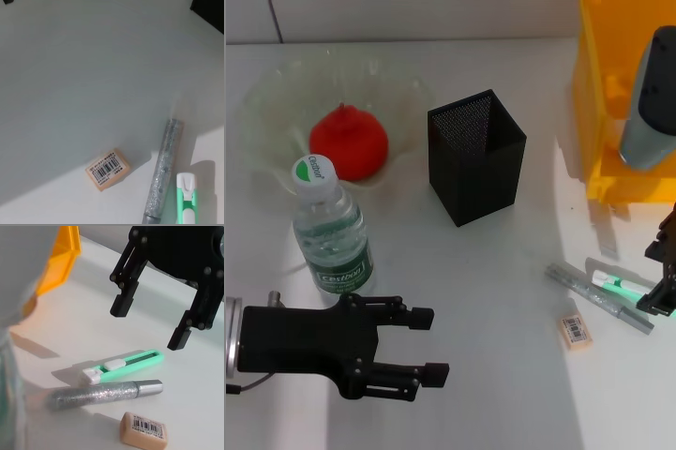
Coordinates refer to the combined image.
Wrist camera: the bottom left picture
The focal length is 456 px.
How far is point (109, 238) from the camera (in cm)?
81.6
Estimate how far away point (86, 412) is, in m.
0.336
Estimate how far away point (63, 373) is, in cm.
36.9
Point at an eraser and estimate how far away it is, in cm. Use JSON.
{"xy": [144, 431], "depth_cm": 32.0}
